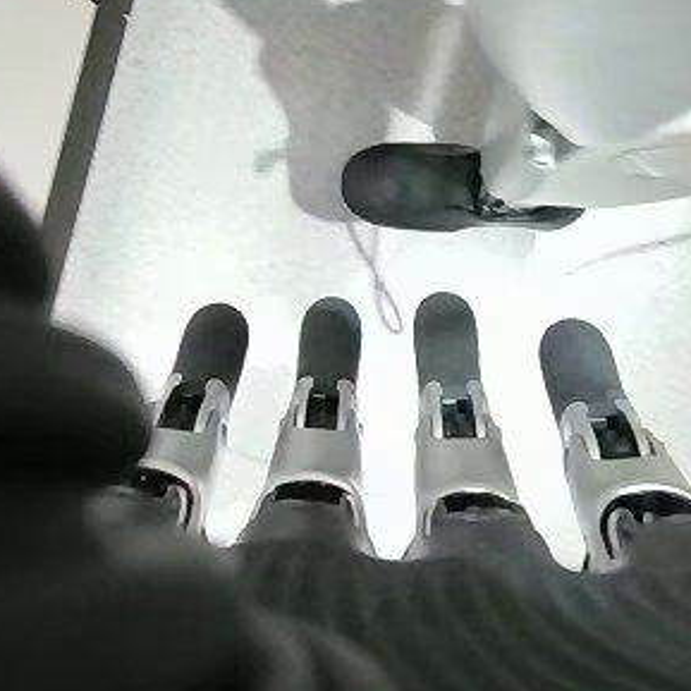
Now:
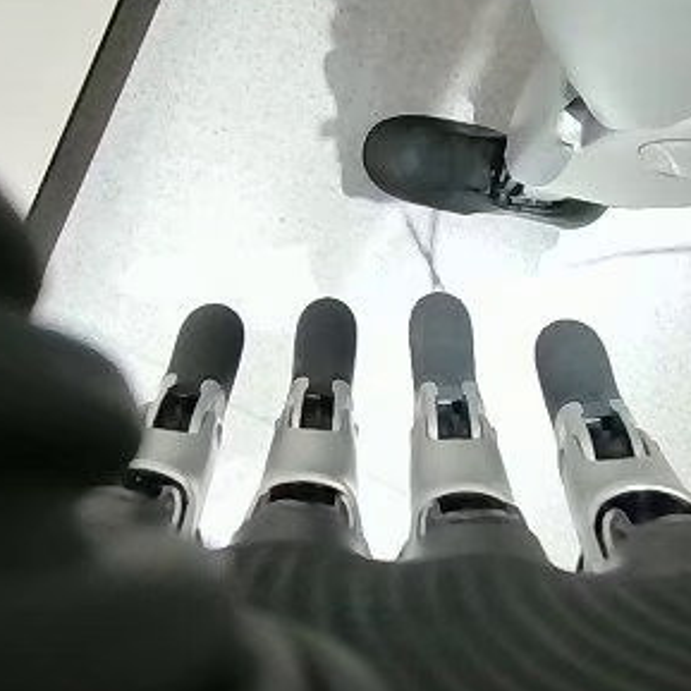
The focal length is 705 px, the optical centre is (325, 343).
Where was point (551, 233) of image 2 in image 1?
[535, 236]
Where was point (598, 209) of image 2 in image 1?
[579, 211]
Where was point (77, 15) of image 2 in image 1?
[40, 100]
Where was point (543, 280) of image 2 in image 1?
[535, 280]
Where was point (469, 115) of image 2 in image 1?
[439, 135]
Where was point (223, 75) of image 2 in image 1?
[189, 134]
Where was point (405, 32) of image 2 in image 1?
[361, 65]
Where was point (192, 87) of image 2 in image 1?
[160, 150]
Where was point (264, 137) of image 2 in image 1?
[239, 188]
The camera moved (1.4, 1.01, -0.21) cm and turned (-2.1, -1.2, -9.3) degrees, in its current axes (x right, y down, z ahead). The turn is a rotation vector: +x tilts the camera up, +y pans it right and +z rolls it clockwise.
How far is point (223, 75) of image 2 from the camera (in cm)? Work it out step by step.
In image 1: (189, 134)
Lens distortion: small
With the camera's turn undone = (189, 134) rotated by (2.1, 1.2, 9.3) degrees = (241, 88)
Shift in x = 241 − 223 = 18 px
Pixels from centre = 241 − 325 = -84 px
Depth = (focal length × move right − pixels from centre × move ahead) ÷ shift = (705 × 1.4 − (-84) × (-0.21)) ÷ 18 = (987 − 17.64) ÷ 18 = 969.36 ÷ 18 = 53.9 cm
